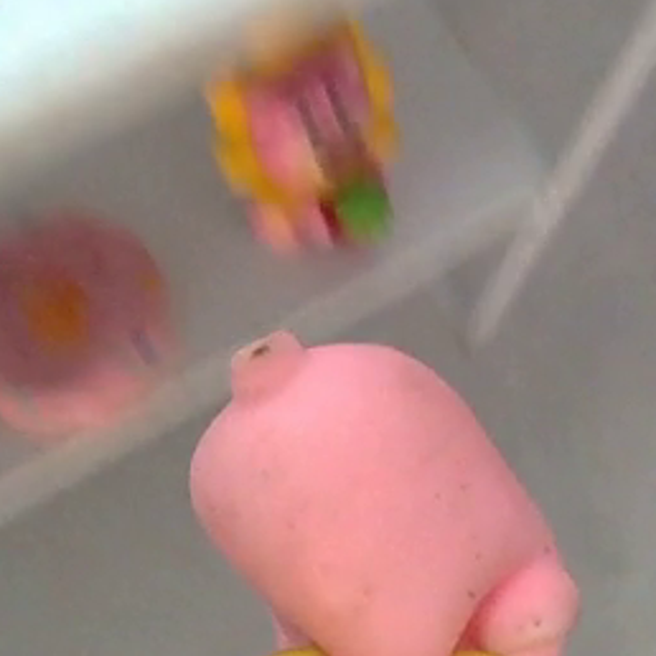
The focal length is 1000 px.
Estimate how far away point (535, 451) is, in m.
0.468
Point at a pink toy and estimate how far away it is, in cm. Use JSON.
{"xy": [352, 484], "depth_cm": 8.7}
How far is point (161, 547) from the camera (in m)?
0.437
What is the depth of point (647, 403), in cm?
48.1
